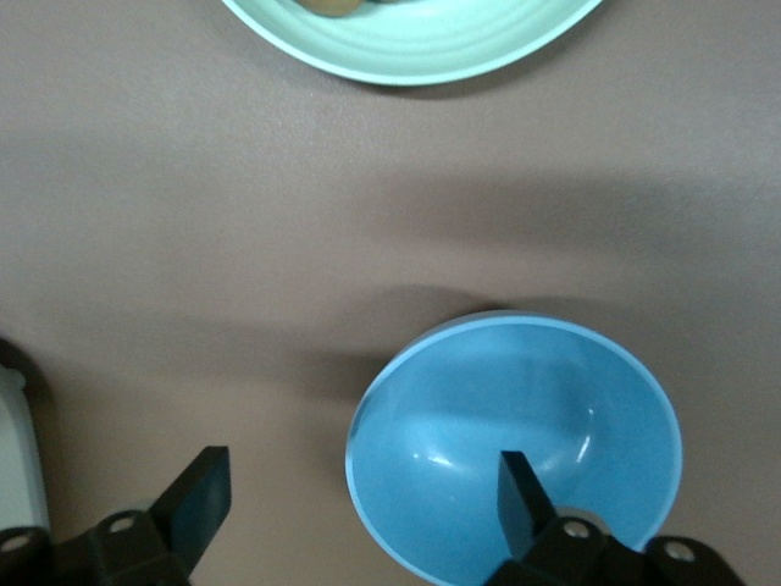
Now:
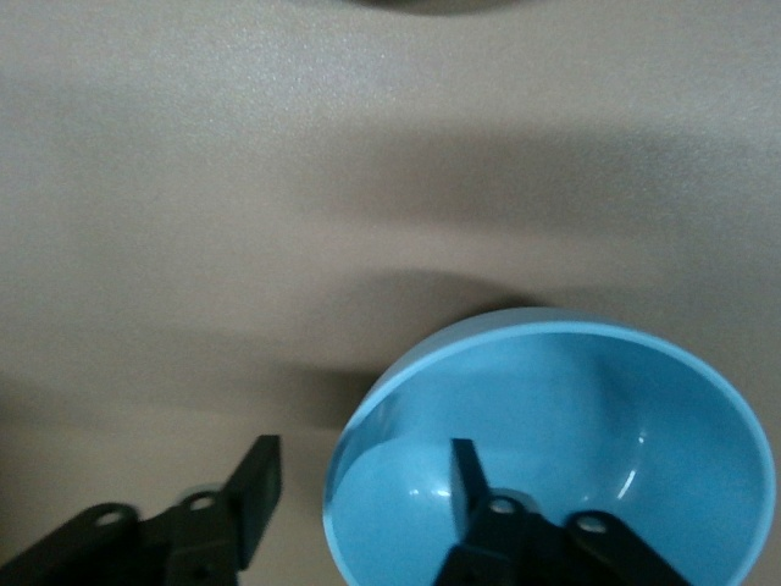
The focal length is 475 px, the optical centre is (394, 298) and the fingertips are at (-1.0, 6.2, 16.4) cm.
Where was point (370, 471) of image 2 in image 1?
[381, 435]
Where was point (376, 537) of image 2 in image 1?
[385, 489]
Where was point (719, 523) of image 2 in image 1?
[647, 478]
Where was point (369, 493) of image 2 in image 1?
[379, 453]
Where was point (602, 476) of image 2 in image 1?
[565, 443]
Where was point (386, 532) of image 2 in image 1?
[392, 486]
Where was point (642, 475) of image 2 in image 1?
[595, 442]
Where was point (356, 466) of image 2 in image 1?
[368, 434]
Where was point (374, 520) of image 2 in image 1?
[383, 475]
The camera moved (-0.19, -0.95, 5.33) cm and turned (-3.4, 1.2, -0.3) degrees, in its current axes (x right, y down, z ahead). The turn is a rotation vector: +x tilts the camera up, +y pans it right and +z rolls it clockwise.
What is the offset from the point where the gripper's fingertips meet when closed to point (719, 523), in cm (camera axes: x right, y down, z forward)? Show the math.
Match in image 1: (647, 478)
Lens distortion: small
Corrected for the turn = (647, 478) rotated by (3.4, -1.2, 0.3) degrees = (629, 446)
Shift in x = 629 − 719 = -90 px
Pixels from centre = 629 − 394 = 235 px
Depth = (focal length × move right − pixels from centre × move ahead) ÷ shift = (475 × (-0.19) − 235 × 5.33) ÷ (-90) = (-90.25 − 1252.55) ÷ (-90) = -1342.8 ÷ (-90) = 14.9 cm
Right of the camera = (x − centre x) × depth ÷ focal length = (719 − 394) × 14.9 ÷ 475 = 10.2 cm
Down from the camera = (y − centre y) × depth ÷ focal length = (523 − 298) × 14.9 ÷ 475 = 7.1 cm
From the fingertips = (right, down, depth) − fingertips = (10.2, 7.1, 14.9) − (-1.0, 6.2, 16.4) = (11.2, 0.9, -1.5) cm
Between the fingers? no
